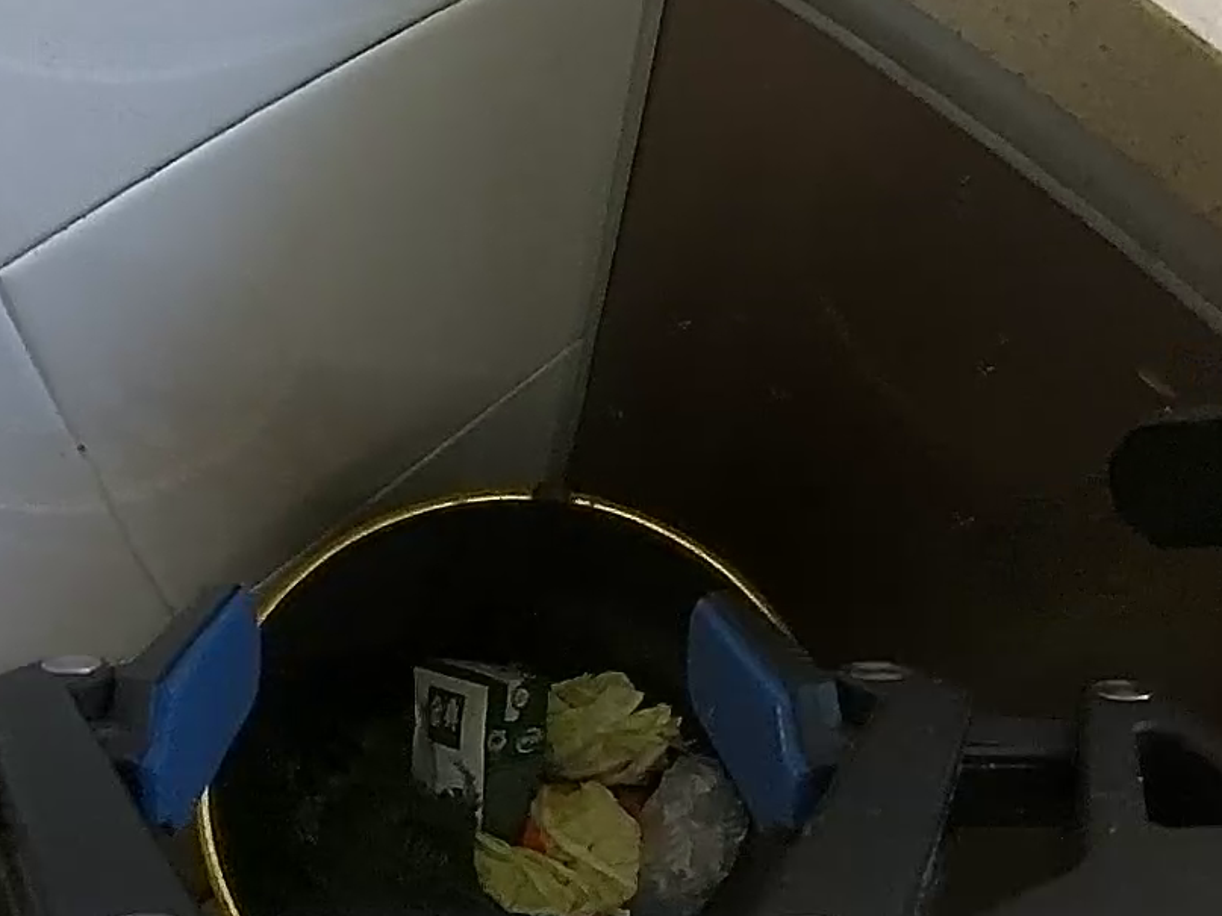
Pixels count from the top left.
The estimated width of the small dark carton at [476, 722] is 6.2 centimeters.
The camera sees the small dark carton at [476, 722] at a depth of 49.3 centimeters.
